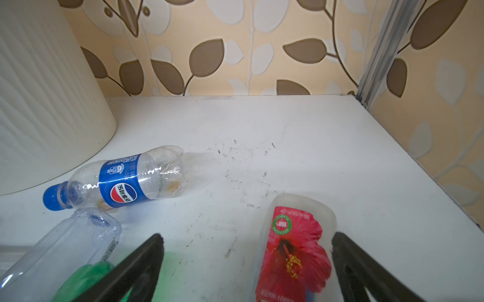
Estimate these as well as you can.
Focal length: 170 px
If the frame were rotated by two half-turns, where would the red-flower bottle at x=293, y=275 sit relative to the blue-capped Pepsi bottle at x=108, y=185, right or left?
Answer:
Right.
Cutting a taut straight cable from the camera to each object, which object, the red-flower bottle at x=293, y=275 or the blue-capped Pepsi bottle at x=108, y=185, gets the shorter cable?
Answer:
The red-flower bottle.
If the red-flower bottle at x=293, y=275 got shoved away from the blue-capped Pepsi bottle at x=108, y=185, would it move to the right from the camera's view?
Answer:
Yes.
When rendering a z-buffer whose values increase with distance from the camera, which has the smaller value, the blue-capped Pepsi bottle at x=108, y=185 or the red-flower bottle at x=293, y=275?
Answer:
The red-flower bottle.
